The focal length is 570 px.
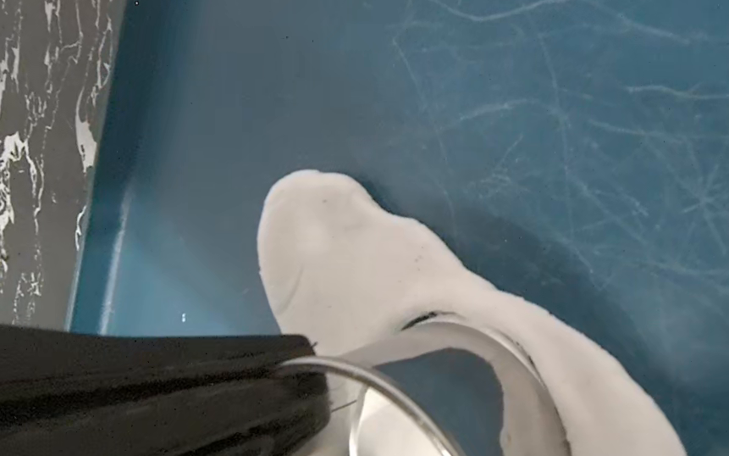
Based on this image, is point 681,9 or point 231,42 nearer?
point 681,9

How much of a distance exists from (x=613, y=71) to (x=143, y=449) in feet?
0.335

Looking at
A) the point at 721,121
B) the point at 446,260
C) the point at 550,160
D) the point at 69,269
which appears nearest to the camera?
the point at 721,121

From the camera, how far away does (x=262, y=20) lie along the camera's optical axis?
7.36 inches

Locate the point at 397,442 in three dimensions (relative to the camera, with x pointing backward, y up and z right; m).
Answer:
(-0.138, -0.048, 0.009)

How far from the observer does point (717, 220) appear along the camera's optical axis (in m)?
0.092

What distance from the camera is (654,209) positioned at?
0.101 meters

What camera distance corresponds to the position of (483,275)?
132 millimetres

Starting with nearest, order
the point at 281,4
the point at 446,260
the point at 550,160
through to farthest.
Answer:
the point at 550,160, the point at 446,260, the point at 281,4

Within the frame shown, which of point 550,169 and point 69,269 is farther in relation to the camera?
point 69,269

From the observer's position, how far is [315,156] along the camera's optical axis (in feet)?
0.562

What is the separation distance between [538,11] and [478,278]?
0.191 ft

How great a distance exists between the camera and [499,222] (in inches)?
5.02

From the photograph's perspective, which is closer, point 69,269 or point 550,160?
point 550,160

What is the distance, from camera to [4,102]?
35.8cm

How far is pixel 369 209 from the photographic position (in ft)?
0.519

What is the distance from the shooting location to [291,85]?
0.584 ft

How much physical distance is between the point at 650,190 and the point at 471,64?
2.01 inches

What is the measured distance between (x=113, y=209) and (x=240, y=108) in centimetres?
8.8

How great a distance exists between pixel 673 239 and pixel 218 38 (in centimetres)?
15.8

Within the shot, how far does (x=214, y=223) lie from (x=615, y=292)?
0.463ft

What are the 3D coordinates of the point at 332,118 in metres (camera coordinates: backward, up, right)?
(-0.166, 0.028, -0.007)

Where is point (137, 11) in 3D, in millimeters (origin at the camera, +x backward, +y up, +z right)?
(-239, 73, -78)
